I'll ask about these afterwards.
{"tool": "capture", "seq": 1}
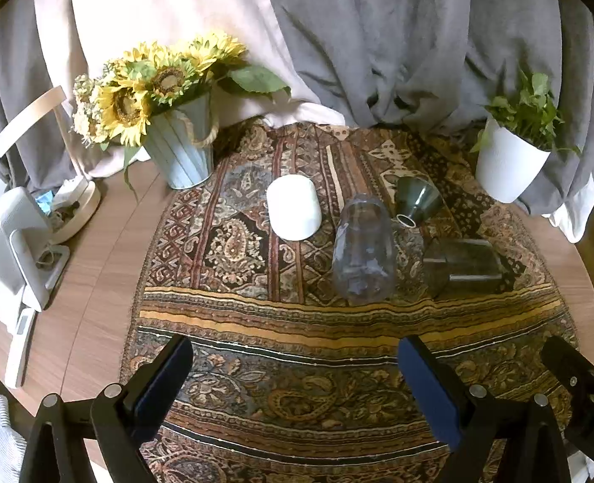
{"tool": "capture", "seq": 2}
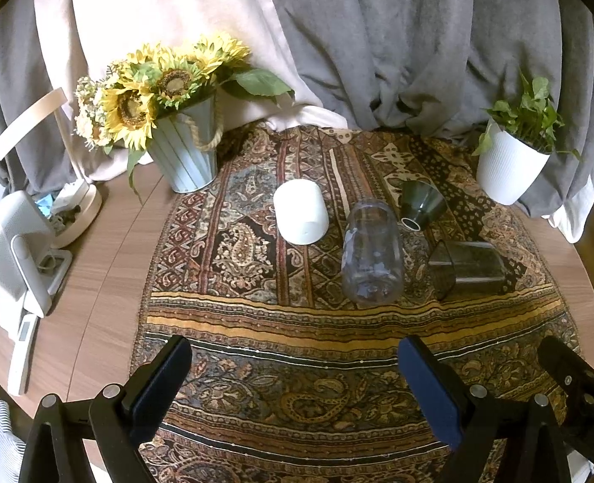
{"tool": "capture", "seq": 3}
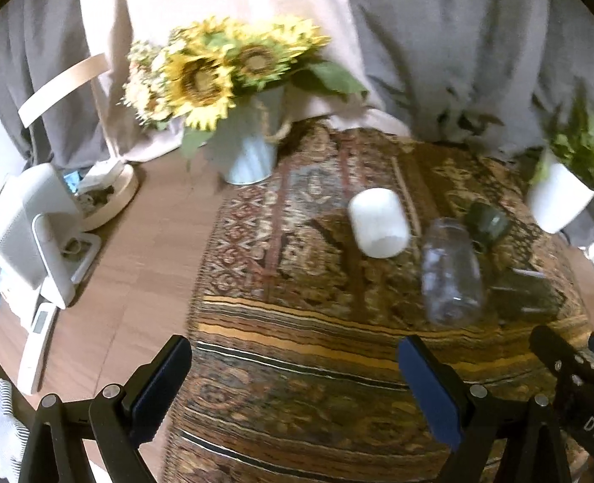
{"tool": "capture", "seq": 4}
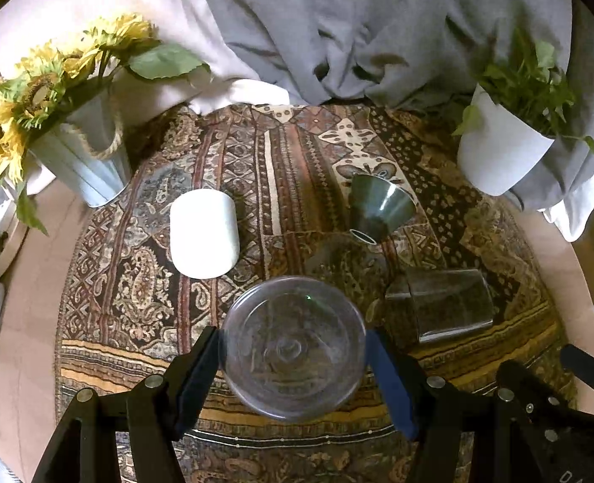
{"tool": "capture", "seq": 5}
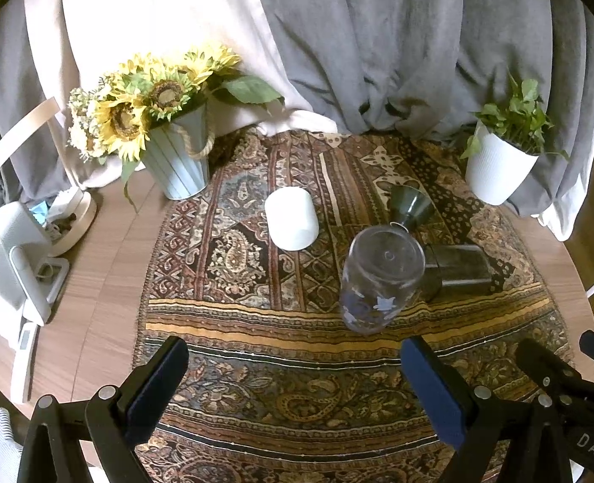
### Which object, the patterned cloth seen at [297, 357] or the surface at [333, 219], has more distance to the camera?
The surface at [333, 219].

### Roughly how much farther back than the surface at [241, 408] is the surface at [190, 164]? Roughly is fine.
Approximately 172 mm.

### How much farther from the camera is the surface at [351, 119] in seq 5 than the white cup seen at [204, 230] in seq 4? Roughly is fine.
271 mm.

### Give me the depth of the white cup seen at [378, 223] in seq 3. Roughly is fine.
Approximately 283 mm.

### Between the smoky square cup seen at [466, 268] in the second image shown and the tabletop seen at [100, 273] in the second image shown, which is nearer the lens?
The smoky square cup.

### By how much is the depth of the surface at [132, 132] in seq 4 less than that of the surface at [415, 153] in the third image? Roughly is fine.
114 mm.

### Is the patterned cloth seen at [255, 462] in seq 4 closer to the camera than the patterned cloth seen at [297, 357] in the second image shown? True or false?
True.

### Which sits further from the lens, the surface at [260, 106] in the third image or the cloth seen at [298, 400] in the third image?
The surface at [260, 106] in the third image.

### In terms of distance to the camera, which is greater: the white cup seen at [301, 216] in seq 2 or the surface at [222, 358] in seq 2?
The white cup seen at [301, 216] in seq 2.

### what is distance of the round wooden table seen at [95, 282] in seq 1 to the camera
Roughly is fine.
Approximately 319 mm.

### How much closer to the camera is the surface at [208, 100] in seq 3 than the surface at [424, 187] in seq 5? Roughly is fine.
213 mm.

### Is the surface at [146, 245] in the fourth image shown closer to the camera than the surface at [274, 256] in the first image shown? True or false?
True.

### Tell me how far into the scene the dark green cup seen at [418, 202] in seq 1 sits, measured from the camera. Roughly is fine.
Approximately 327 mm.

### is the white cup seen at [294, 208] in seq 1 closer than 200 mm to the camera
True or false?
False.

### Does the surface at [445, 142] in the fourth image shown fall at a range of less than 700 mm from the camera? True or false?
True.

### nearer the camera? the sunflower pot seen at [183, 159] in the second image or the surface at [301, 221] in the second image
The surface at [301, 221] in the second image.

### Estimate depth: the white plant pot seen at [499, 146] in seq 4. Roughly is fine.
Approximately 258 mm.

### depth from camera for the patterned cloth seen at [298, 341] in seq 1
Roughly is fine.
Approximately 258 mm.

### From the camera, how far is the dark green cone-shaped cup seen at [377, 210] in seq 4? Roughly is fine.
Approximately 241 mm.

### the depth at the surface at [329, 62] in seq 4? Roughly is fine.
Approximately 312 mm.

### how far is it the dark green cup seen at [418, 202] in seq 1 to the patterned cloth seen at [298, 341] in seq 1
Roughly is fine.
Approximately 241 mm.

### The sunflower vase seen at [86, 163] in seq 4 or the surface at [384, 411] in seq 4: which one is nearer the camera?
The surface at [384, 411] in seq 4.

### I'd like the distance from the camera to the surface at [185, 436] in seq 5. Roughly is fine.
Approximately 201 mm.

